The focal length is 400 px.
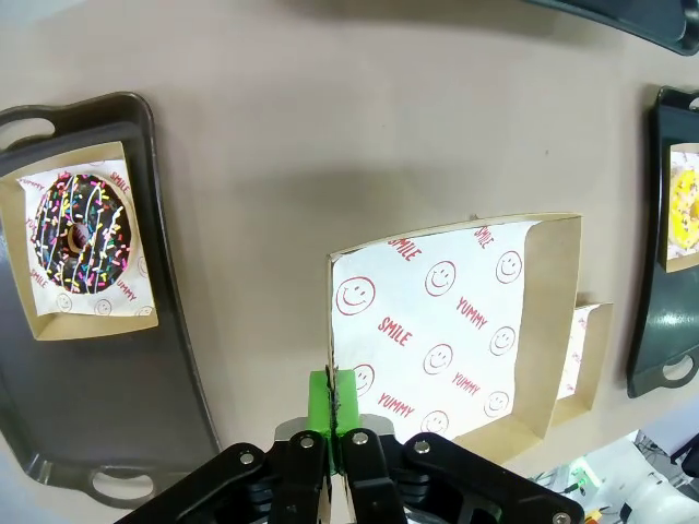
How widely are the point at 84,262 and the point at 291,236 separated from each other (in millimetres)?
164

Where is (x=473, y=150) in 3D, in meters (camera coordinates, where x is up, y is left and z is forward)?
(0.099, -0.105, 0.312)

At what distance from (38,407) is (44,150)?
0.275m

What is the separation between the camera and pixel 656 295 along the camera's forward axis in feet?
1.254

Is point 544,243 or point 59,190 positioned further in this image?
point 59,190

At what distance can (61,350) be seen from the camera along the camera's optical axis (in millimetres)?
307

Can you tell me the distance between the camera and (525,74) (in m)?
0.299

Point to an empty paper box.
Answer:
(453, 329)

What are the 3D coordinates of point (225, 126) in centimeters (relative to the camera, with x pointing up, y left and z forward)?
(10.8, 9.4, 28.0)

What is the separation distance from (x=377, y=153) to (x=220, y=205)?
0.130 meters

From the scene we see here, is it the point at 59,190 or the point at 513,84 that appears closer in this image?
the point at 59,190

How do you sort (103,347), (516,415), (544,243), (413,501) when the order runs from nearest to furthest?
(413,501), (544,243), (516,415), (103,347)

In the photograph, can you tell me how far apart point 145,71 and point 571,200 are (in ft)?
1.300

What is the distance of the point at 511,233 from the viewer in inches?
7.47

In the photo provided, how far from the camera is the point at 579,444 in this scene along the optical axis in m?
0.442

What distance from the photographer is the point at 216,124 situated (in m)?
0.279

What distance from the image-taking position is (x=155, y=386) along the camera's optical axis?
32.9 cm

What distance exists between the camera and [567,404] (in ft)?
1.321
